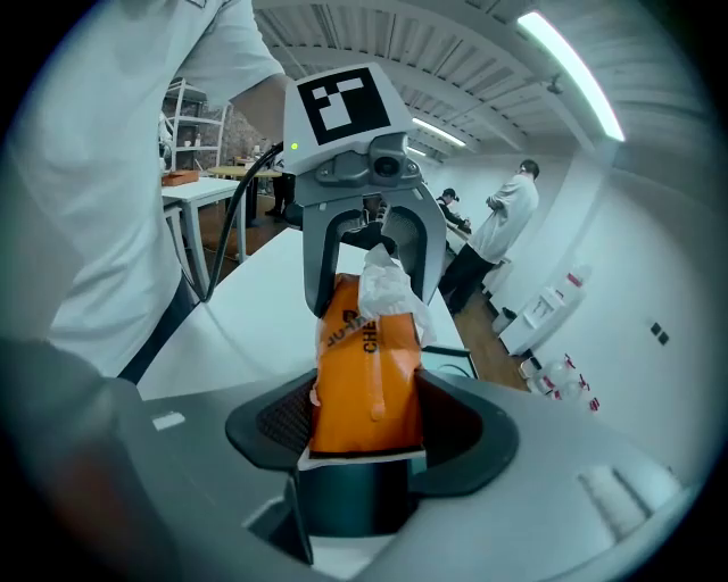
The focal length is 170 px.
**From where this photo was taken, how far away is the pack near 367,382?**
78 mm

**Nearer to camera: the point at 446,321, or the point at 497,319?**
The point at 446,321

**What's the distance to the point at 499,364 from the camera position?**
1363 mm

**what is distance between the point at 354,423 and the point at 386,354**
38 mm

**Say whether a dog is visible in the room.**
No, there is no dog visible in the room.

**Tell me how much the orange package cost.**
Can't tell from the photo.

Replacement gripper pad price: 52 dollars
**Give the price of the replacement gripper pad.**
The replacement gripper pad costs 52 dollars.

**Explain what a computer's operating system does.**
An operating system manages a computer's hardware and lets other programs run on it.

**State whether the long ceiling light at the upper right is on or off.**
Switched on.

